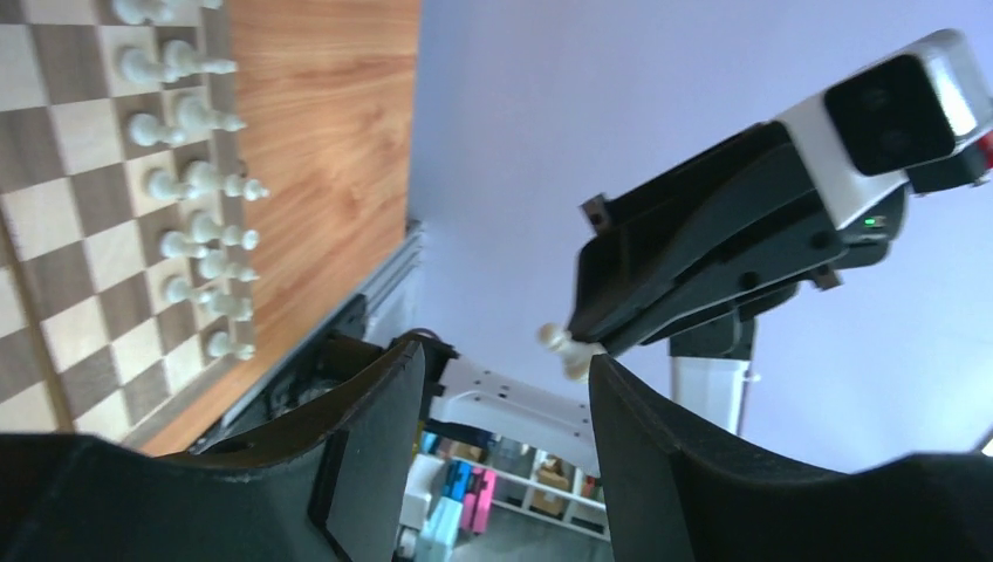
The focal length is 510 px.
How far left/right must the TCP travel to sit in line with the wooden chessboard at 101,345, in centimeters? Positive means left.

21.3

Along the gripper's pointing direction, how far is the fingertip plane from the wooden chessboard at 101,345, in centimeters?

5.9

